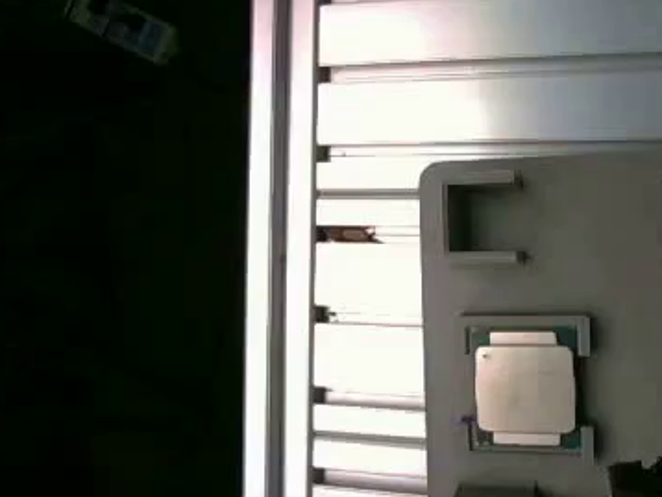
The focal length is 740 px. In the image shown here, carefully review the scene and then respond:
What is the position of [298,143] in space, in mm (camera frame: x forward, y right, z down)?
(359, -15, -52)

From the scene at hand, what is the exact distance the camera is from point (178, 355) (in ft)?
4.087

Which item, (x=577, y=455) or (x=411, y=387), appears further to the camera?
(x=411, y=387)

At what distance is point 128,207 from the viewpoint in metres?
1.281

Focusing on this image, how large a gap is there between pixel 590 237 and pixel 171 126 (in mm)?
1037

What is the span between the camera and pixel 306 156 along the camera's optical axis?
358 mm

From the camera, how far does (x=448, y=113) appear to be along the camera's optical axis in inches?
13.34

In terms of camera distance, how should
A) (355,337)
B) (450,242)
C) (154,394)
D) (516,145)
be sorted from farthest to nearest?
(154,394)
(355,337)
(516,145)
(450,242)

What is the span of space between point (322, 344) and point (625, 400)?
0.141 m

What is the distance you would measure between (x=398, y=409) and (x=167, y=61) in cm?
104.0

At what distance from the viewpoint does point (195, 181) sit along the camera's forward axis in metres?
1.239

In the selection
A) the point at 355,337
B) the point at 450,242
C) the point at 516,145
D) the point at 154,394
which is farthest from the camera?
the point at 154,394

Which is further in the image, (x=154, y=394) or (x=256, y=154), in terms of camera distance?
(x=154, y=394)

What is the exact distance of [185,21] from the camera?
49.09 inches

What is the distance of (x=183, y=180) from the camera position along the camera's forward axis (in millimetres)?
1246

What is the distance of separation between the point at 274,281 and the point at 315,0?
0.139m

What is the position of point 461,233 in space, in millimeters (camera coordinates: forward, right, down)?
(314, 56, -6)

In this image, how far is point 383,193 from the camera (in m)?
0.350

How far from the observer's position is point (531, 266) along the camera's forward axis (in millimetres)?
320

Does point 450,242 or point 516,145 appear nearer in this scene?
point 450,242

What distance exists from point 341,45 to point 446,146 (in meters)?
0.073

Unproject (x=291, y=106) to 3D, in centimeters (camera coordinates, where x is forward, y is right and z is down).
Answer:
(36.2, -1.9, -7.0)

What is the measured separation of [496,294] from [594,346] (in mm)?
47
